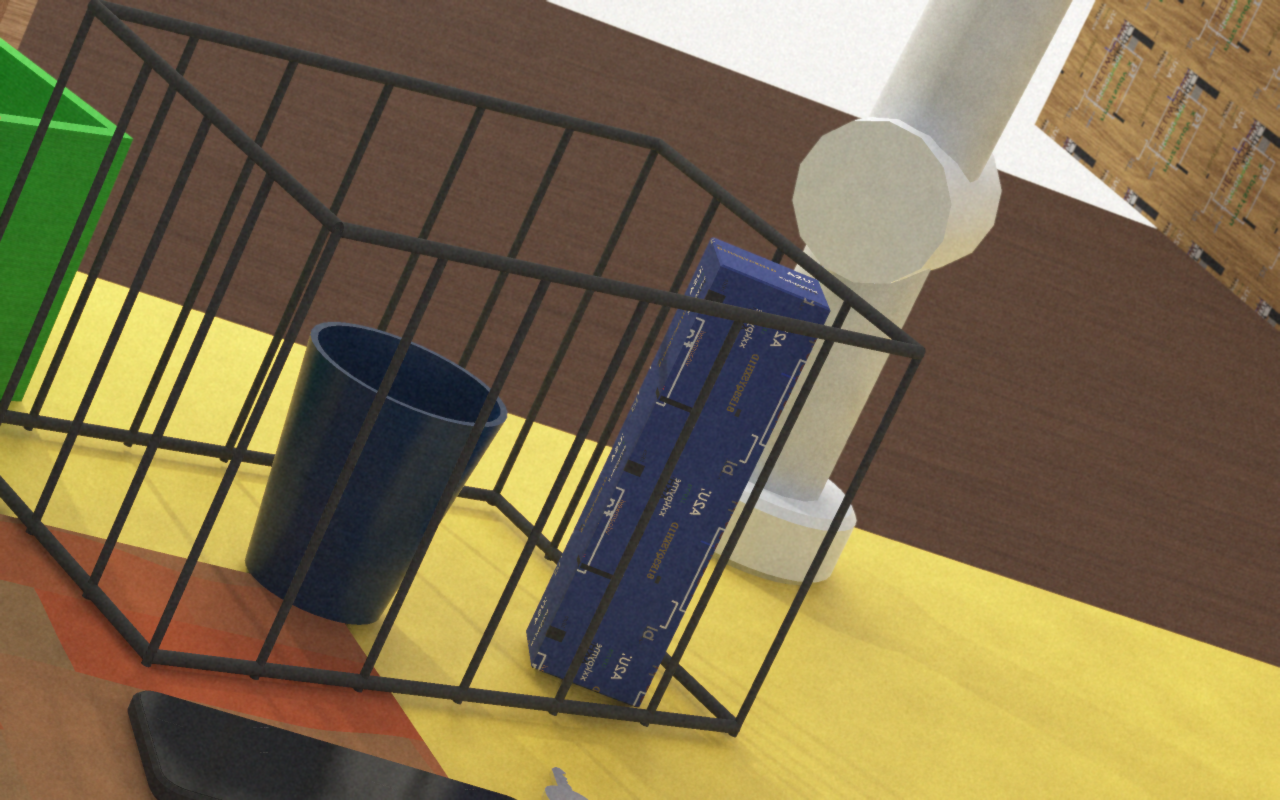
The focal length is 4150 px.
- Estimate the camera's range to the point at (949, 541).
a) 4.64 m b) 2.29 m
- a
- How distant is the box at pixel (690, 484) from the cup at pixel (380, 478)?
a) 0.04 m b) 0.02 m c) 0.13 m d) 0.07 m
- c
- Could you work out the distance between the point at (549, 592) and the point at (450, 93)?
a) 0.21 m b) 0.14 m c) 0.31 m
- a
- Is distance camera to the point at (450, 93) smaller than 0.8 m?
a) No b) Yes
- a
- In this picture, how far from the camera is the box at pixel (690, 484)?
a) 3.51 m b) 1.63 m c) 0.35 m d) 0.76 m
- b
